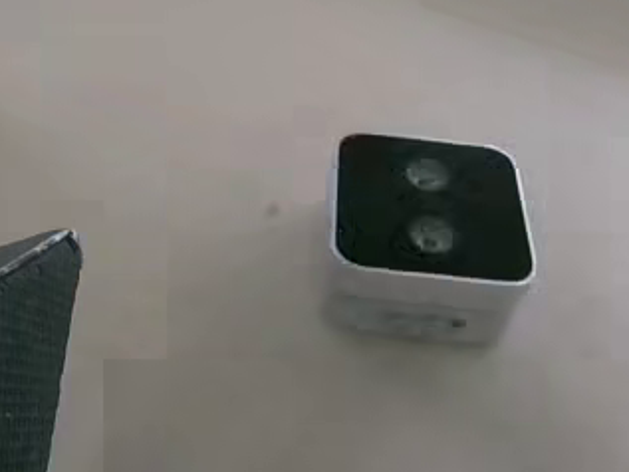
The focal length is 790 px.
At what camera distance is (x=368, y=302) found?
162mm

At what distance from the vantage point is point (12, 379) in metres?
0.08

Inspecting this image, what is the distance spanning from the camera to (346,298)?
0.16m

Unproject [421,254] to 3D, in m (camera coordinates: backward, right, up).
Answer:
(-0.157, 0.021, -0.004)

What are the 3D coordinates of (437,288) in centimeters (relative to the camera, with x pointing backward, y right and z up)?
(-15.6, 2.4, -1.0)

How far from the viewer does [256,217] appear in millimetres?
191

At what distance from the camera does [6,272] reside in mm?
79

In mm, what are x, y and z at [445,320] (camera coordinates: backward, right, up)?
(-164, 27, -17)

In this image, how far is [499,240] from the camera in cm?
16.1

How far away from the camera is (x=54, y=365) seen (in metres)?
0.09

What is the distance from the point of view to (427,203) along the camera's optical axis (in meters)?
0.17

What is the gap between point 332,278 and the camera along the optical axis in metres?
0.16
